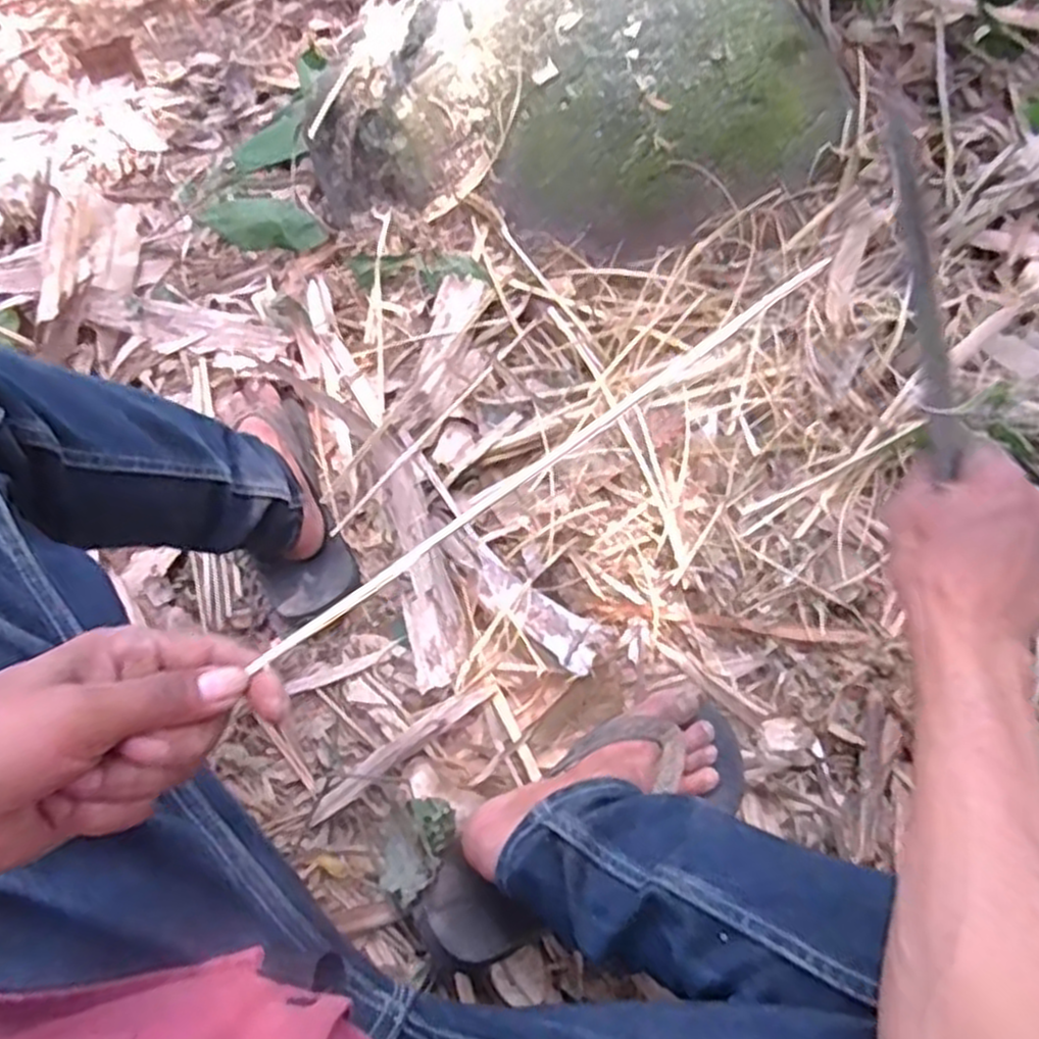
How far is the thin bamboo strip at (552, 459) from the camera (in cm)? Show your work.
Edge pixels: (248, 671), (827, 263)
Real span ≈ 29.8 cm
Span in the image = √((827 - 248)² + (671 - 263)²) = 708 px
Focal length ≈ 790 px
Depth = focal length · real span / span in the image = 790 · 29.8 / 708 = 33.3 cm
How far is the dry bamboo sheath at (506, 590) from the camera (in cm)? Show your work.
Edge pixels: (444, 543), (595, 658)
Real span ≈ 15.5 cm
Span in the image = √((595 - 444)² + (658 - 543)²) = 190 px
Depth = focal length · real span / span in the image = 790 · 15.5 / 190 = 64.4 cm
